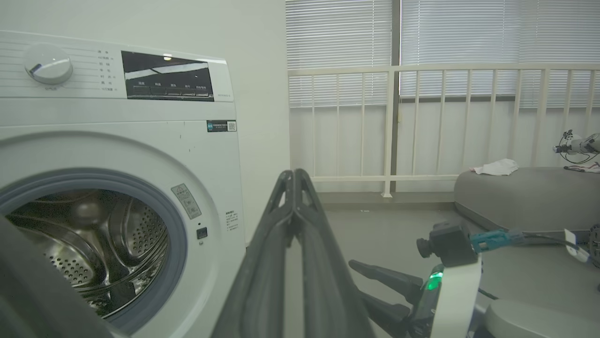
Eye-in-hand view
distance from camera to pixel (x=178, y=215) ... 0.47 m.
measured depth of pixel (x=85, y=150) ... 0.36 m.
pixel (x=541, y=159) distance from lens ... 1.61 m.
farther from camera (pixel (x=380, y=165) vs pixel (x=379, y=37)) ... Pixel (x=380, y=165).
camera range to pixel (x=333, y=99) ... 1.81 m.
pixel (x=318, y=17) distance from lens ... 1.65 m.
